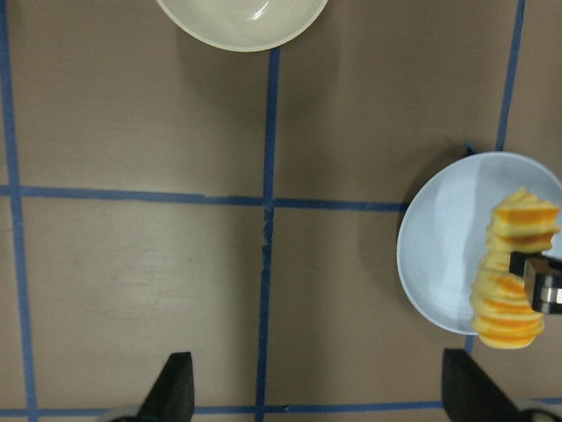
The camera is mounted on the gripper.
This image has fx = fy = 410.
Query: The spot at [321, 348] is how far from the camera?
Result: around 45.4 centimetres
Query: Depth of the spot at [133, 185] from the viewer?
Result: around 39.7 centimetres
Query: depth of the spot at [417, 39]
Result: around 40.3 centimetres
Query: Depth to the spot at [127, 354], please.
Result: around 42.9 centimetres
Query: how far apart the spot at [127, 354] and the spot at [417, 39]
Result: around 43.8 centimetres
